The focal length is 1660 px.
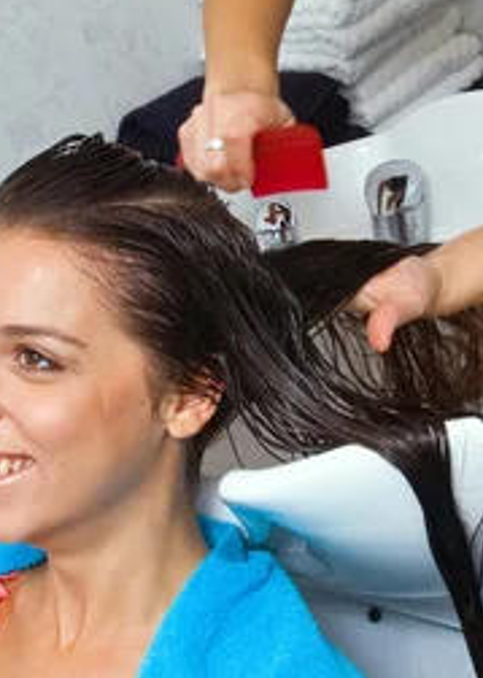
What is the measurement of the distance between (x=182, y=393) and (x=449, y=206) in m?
0.49

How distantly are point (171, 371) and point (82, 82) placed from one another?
3.16 ft

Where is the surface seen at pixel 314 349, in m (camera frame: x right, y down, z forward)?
(0.06, 0.01, 1.30)

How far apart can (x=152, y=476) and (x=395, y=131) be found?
0.54 meters

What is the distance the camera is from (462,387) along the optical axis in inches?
56.7

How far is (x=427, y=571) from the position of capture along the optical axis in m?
1.23

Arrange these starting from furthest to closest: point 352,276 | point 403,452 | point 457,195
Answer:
1. point 457,195
2. point 352,276
3. point 403,452

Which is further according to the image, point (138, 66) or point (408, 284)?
point (138, 66)

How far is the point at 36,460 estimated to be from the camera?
4.04 feet

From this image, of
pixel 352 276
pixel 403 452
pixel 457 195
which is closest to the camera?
pixel 403 452

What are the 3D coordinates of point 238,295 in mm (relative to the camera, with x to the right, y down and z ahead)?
(-2, -34, 1291)

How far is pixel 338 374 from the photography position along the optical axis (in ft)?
4.28

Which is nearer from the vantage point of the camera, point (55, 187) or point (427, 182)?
point (55, 187)

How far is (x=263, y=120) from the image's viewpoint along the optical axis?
1443 mm

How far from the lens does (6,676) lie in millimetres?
1364

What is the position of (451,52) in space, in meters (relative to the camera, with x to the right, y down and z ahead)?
(0.31, -0.42, 2.44)

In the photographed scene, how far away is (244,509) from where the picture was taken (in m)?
1.16

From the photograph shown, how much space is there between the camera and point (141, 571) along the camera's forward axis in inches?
51.6

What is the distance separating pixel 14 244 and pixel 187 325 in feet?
0.47

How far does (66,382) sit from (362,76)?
3.91 feet

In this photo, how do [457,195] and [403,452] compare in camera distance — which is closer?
[403,452]

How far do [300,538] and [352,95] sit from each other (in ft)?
3.86

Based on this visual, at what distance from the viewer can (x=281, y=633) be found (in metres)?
1.24
